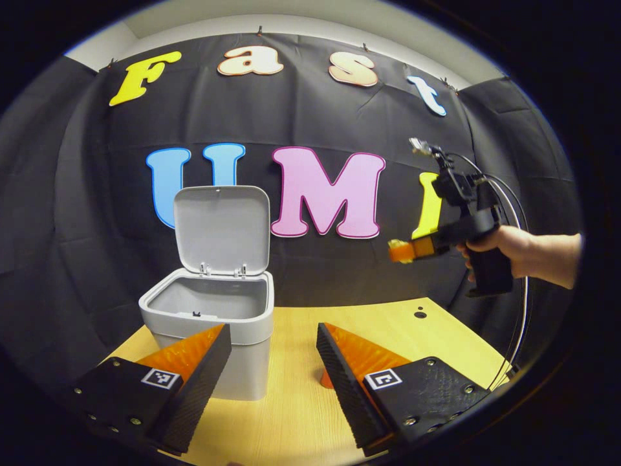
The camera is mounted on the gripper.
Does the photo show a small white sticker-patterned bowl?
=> No
